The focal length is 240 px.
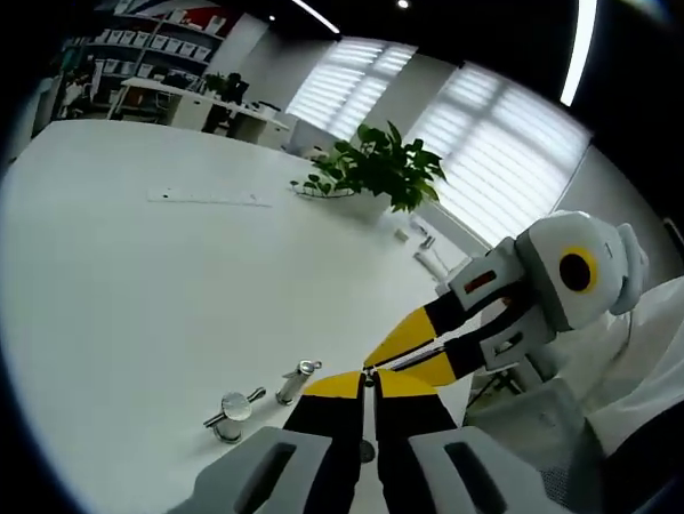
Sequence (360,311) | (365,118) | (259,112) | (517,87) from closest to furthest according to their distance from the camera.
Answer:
(360,311), (517,87), (365,118), (259,112)

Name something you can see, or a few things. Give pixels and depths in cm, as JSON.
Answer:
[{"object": "metal pin", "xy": [298, 382], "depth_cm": 17.8}, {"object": "worktop", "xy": [157, 274], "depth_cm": 22.6}]

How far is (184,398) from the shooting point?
0.480 feet

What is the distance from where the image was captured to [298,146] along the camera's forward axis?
153.3 centimetres

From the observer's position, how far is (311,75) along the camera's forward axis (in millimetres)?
3310

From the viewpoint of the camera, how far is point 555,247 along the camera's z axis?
9.7cm

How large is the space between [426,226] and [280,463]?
173.4 centimetres

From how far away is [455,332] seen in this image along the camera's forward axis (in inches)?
19.96

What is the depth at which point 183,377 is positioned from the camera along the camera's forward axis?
6.32 inches

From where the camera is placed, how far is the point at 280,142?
289.4 cm

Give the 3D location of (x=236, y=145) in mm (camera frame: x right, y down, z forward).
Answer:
(-434, -451, 846)

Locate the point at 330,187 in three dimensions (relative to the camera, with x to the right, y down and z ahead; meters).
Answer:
(-0.036, -0.205, 0.701)

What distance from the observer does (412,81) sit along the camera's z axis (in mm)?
2282

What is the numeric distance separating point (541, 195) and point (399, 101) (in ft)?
6.27

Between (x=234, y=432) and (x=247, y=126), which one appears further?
(x=247, y=126)

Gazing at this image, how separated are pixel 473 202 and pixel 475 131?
78.5 cm

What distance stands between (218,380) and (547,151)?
2.79 metres

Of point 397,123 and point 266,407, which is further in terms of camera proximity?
point 397,123
